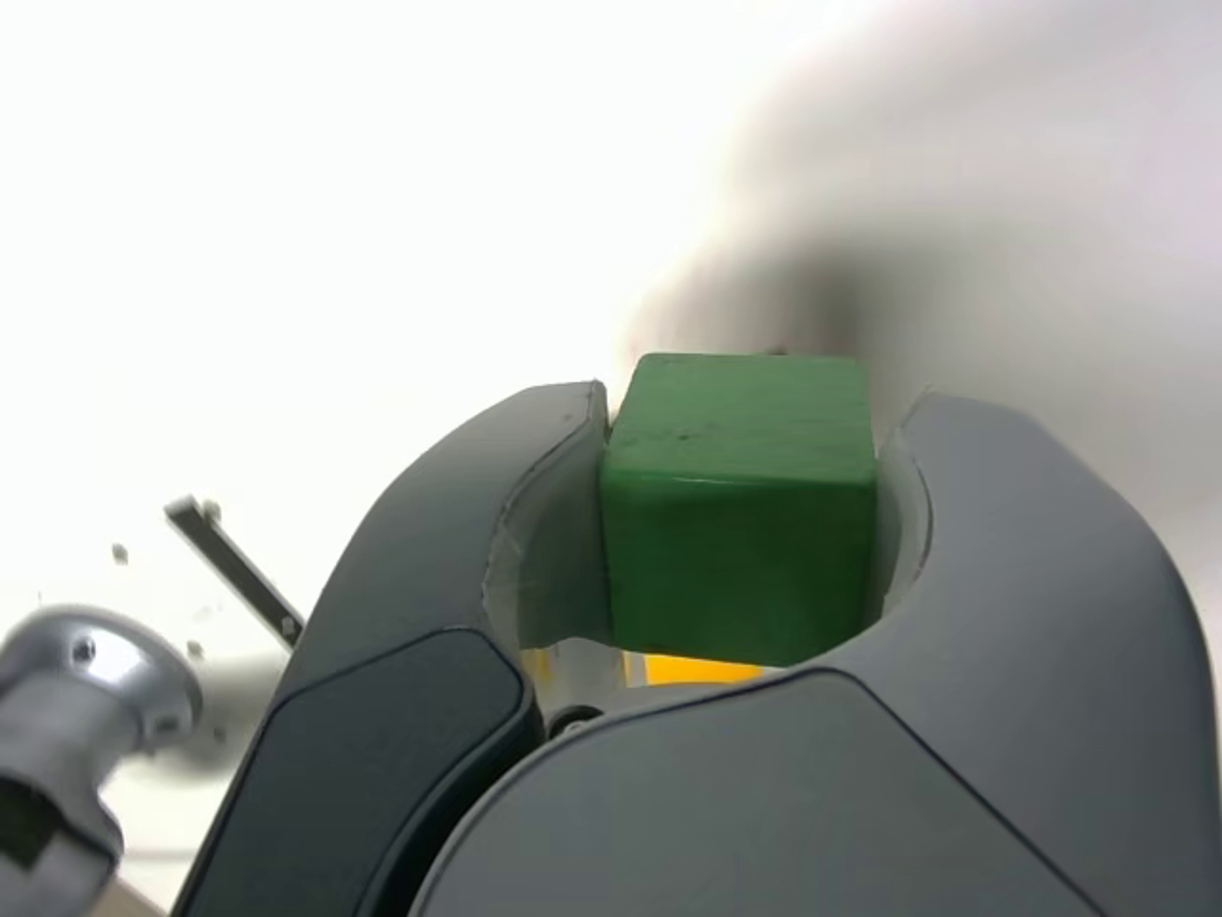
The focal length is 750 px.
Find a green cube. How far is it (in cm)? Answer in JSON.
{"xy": [739, 457], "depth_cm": 10.5}
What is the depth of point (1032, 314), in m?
0.262
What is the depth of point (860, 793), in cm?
5.3
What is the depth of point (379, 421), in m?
0.311
